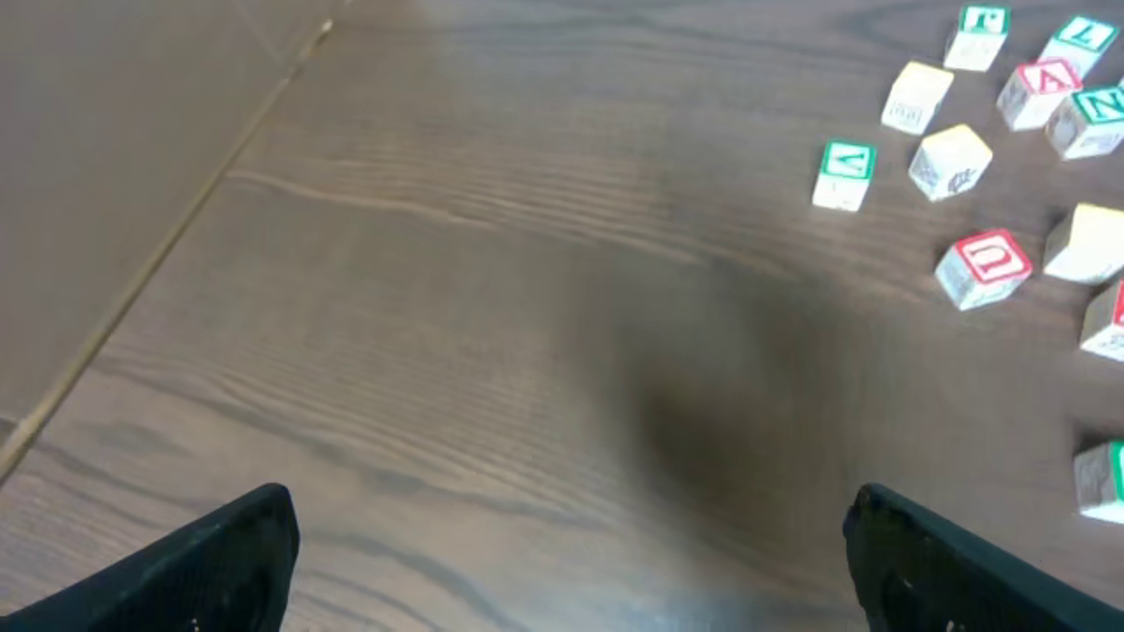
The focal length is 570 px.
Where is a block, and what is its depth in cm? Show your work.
Location: (986, 265)
Edges: (963, 241), (1004, 299)
Span in the image = √((1004 − 963)² + (299 − 241)²) = 71 px
True span ≈ 4.1 cm
Distance = focal length × true span / span in the image = 570 × 4.1 / 71 = 32.9 cm
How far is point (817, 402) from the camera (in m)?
0.329
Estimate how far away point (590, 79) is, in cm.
49.3
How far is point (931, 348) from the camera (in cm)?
33.0
